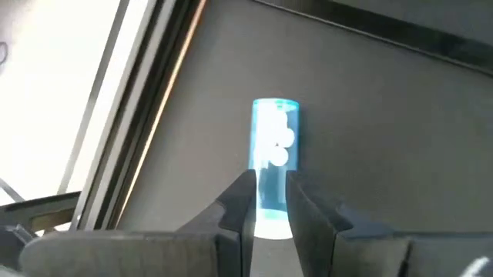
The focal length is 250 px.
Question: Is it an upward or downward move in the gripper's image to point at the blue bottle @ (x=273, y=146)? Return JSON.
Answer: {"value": "up"}

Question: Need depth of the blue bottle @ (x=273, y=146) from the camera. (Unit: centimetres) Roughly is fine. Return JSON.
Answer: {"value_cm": 12}

